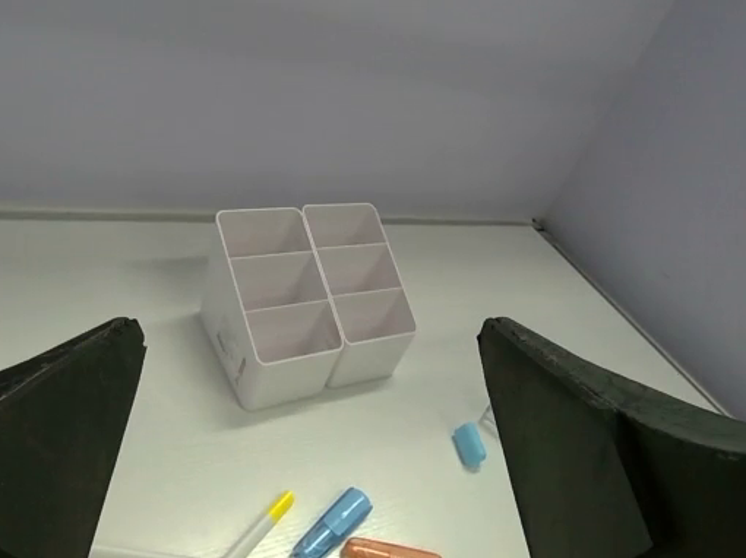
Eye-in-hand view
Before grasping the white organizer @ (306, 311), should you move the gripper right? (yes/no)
No
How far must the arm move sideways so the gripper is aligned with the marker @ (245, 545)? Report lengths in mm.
62 mm to the left, approximately.
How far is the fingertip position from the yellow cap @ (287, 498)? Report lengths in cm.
I'd put it at 38.0 cm.
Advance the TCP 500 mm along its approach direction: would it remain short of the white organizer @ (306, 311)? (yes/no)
No
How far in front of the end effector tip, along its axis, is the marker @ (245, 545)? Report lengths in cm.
2.9 cm.
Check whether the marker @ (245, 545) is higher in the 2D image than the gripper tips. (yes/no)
No.
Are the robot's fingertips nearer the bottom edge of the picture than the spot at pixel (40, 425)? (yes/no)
No.
